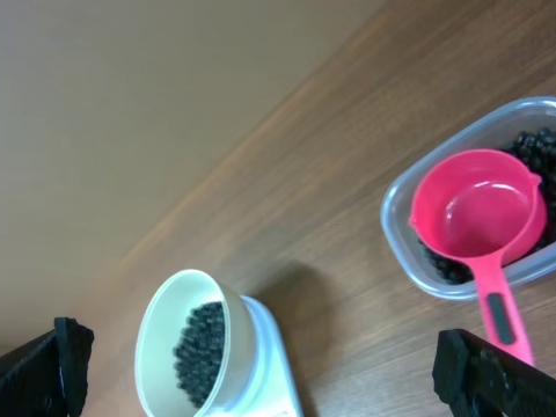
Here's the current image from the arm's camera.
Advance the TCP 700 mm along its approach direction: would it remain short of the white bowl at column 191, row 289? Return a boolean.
False
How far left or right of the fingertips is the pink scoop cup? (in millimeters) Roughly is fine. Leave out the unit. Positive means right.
176
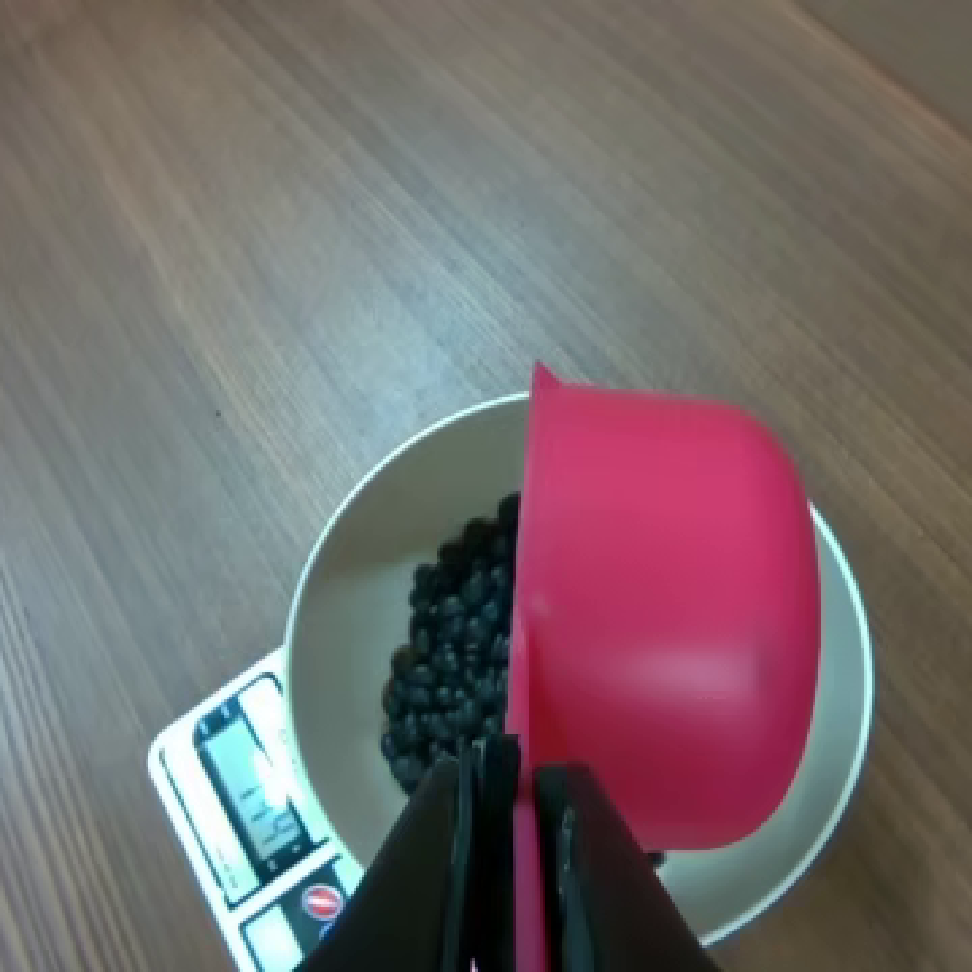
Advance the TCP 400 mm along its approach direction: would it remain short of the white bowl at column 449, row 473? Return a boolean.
False
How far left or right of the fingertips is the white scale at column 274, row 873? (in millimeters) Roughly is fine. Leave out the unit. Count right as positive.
-88
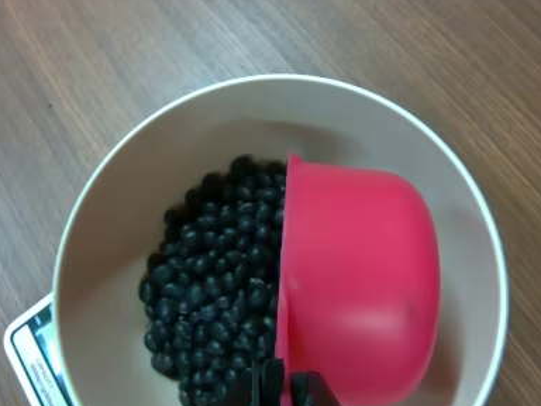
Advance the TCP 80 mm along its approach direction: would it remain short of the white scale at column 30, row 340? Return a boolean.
True
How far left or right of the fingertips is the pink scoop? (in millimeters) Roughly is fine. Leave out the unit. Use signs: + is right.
23
